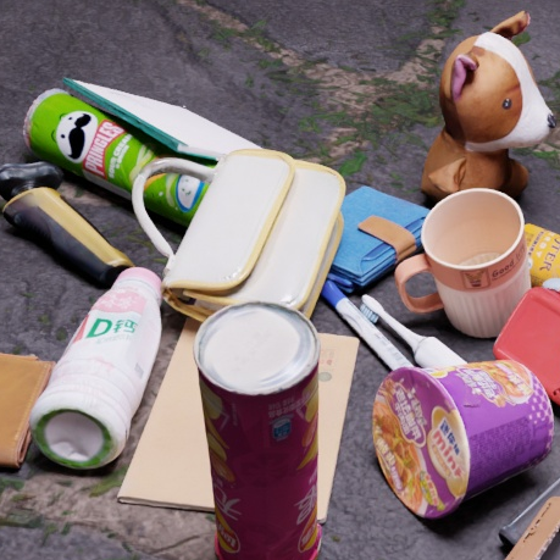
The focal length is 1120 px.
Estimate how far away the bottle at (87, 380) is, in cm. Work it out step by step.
Opposite edges: (149, 269), (62, 465)
Physical size across the line of sight ≈ 16.4 cm
Apparent size = sqrt((149 - 62)^2 + (465 - 269)^2) = 214 px
Distance = focal length * physical size / apparent size = 1120 * 16.4 / 214 = 85.8 cm
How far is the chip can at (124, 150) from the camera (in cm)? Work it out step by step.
Opposite edges: (25, 113), (200, 201)
Physical size across the line of sight ≈ 18.5 cm
Apparent size = sqrt((200 - 25)^2 + (201 - 113)^2) = 196 px
Distance = focal length * physical size / apparent size = 1120 * 18.5 / 196 = 105.7 cm
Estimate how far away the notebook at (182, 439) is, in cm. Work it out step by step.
Opposite edges: (145, 421), (341, 442)
Physical size across the line of sight ≈ 15.3 cm
Apparent size = sqrt((341 - 145)^2 + (442 - 421)^2) = 197 px
Distance = focal length * physical size / apparent size = 1120 * 15.3 / 197 = 87.0 cm
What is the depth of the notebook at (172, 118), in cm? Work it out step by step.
Opposite edges: (66, 78), (224, 156)
Physical size across the line of sight ≈ 17.1 cm
Apparent size = sqrt((224 - 66)^2 + (156 - 78)^2) = 176 px
Distance = focal length * physical size / apparent size = 1120 * 17.1 / 176 = 108.8 cm
